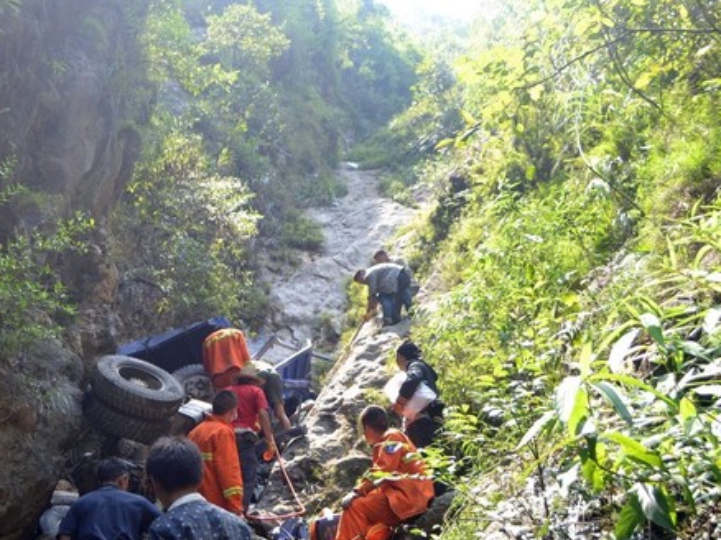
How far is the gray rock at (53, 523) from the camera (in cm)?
652.0
